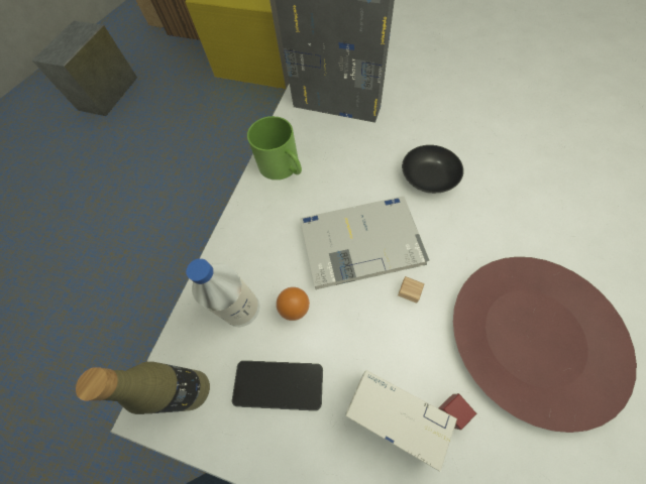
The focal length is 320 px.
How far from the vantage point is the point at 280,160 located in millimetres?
645

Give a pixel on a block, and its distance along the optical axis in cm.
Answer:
(411, 289), 54.9 cm

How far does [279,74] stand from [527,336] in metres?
1.817

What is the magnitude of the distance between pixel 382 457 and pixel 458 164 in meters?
0.542

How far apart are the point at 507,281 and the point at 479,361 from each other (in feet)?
0.495

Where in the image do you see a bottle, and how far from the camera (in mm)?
(146, 387), 369 mm

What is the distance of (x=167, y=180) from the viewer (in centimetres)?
166.3

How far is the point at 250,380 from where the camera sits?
1.685 feet

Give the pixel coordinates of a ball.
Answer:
[293, 304]

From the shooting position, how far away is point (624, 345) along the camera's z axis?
497 mm

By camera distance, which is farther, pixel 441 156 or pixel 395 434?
pixel 441 156

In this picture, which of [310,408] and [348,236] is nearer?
[310,408]

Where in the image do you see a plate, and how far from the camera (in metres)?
[544,344], 0.516 metres

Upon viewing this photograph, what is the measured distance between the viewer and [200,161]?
5.602 feet

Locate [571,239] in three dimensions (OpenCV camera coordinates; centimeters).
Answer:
(46.3, -0.5, 59.7)

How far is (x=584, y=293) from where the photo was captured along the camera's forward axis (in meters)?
0.538

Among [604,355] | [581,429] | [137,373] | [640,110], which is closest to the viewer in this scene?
[137,373]

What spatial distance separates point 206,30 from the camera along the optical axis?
1730 mm

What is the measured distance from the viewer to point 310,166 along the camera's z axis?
0.707 meters

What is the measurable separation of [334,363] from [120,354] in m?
1.154

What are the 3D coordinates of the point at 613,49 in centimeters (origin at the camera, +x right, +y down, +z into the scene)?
(73.9, -49.0, 81.8)
